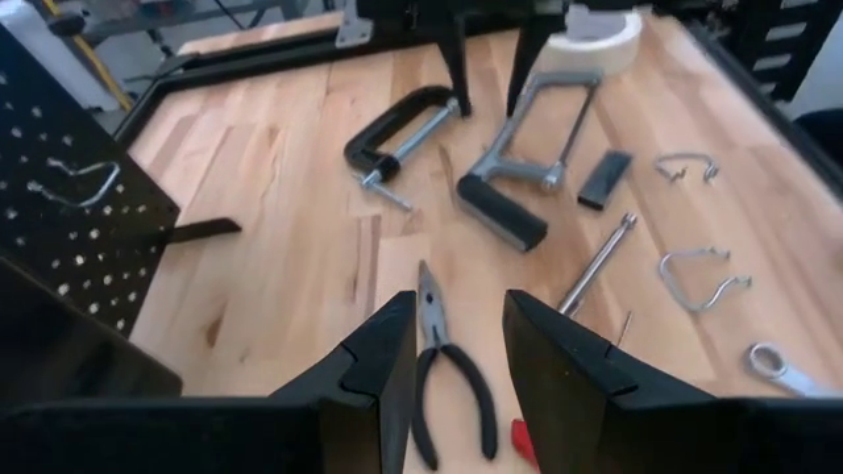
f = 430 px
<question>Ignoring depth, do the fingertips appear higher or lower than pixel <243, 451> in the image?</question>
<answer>Higher.</answer>
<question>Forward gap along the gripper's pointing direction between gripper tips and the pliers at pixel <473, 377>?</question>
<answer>Approximately 13.9 cm.</answer>
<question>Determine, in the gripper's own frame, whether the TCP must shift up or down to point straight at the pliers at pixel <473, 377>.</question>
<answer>Down.</answer>
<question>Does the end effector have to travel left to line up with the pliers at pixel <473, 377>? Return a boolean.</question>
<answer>False</answer>
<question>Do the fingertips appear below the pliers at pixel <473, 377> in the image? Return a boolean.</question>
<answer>False.</answer>
